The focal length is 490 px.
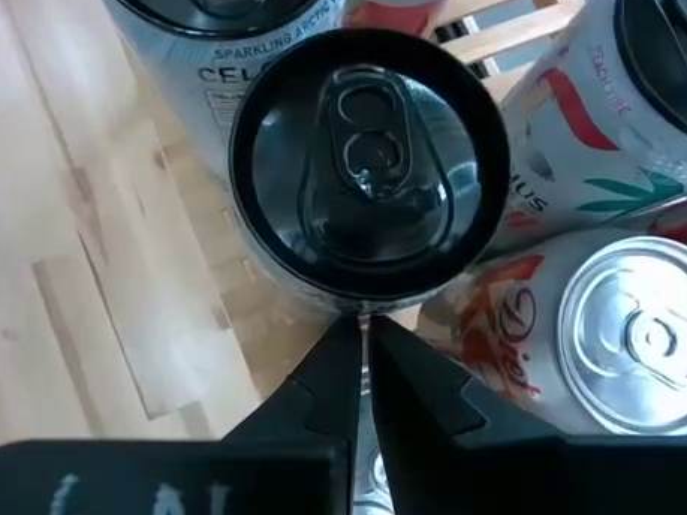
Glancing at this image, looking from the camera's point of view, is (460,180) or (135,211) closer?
(460,180)

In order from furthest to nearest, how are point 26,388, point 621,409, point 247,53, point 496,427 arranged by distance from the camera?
point 26,388 → point 621,409 → point 247,53 → point 496,427

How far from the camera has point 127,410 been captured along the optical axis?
1.252 ft

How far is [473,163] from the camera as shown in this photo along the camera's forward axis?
9.8 centimetres

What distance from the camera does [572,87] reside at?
12.0cm

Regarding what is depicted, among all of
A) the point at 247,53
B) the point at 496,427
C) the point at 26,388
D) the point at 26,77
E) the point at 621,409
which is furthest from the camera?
the point at 26,77

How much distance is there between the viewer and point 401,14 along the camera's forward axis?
207 millimetres

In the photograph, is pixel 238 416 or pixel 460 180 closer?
pixel 460 180

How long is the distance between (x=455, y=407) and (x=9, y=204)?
44.3 cm

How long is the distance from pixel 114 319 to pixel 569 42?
1.233 feet

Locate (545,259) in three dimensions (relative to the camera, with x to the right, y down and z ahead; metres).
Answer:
(0.058, 0.001, 0.141)

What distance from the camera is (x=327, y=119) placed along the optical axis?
95mm

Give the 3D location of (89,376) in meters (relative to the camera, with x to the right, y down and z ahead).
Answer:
(-0.203, 0.095, 0.381)

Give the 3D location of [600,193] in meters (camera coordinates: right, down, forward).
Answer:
(0.069, -0.017, 0.132)

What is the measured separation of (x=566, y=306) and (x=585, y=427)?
0.106 ft

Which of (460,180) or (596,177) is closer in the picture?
(460,180)

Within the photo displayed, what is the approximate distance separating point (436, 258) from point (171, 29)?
0.067 meters

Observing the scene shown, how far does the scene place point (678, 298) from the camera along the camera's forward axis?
0.129m

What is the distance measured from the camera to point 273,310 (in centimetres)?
40.5

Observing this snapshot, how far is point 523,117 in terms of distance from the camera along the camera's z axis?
0.144 metres

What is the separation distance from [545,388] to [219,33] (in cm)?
11.6

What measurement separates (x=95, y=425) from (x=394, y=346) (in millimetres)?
373

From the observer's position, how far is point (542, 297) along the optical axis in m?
0.134
